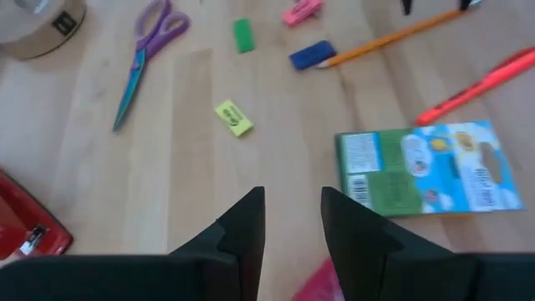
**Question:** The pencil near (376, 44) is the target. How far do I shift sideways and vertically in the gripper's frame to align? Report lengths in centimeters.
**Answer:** It's 10.3 cm right and 6.6 cm up.

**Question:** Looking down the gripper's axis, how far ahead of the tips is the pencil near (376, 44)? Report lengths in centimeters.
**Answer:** 21.3 cm.

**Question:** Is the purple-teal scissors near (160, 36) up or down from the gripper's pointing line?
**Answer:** Move the gripper up.

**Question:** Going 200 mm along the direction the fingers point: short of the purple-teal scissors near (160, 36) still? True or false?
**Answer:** True.

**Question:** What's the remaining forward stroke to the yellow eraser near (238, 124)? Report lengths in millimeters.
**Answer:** Roughly 172 mm ahead of the tips.

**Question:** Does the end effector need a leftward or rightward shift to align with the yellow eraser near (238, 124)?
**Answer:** The yellow eraser near (238, 124)? left.

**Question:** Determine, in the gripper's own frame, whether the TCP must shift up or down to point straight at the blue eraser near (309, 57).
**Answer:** You'd move up.

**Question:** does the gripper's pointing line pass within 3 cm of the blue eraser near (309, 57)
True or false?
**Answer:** False.

